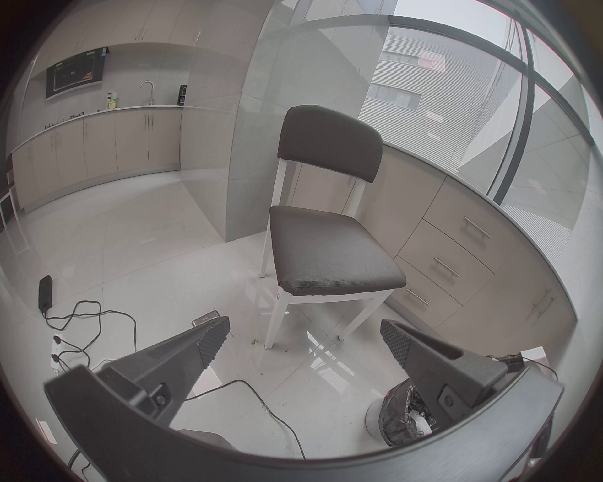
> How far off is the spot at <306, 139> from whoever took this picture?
Around 46.3 centimeters.
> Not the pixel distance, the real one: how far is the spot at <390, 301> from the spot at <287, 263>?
Roughly 85.6 centimeters in a straight line.
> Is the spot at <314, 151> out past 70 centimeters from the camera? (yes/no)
no
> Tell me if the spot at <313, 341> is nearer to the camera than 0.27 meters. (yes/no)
no
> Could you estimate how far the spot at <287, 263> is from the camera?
Around 33.9 centimeters.
